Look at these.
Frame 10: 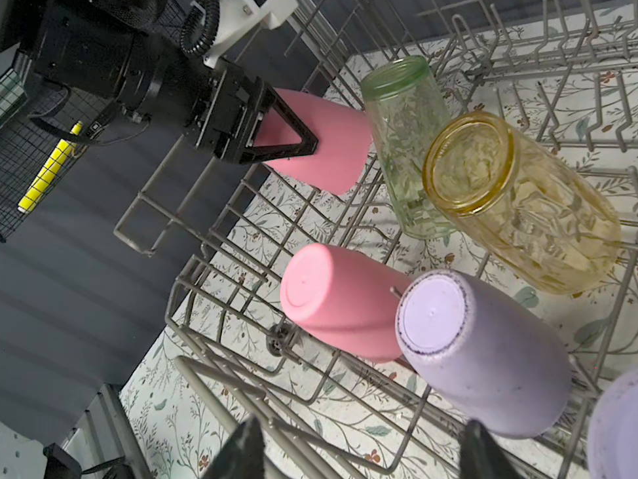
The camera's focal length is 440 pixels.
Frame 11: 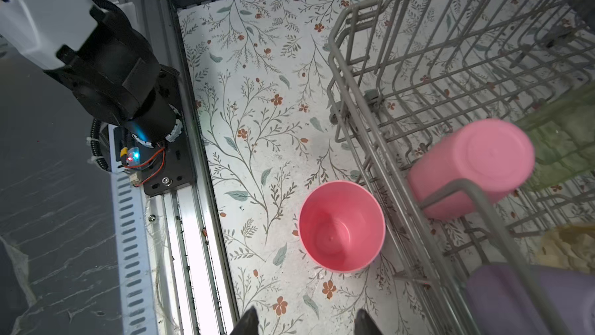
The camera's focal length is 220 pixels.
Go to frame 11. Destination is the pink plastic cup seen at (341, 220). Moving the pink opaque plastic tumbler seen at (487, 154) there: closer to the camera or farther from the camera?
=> Farther.
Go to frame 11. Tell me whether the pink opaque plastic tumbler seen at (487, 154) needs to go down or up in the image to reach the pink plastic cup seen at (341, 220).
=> Down.
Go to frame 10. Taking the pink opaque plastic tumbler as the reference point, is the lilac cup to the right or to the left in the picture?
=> Right.
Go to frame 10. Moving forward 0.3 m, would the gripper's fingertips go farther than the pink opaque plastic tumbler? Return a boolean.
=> True
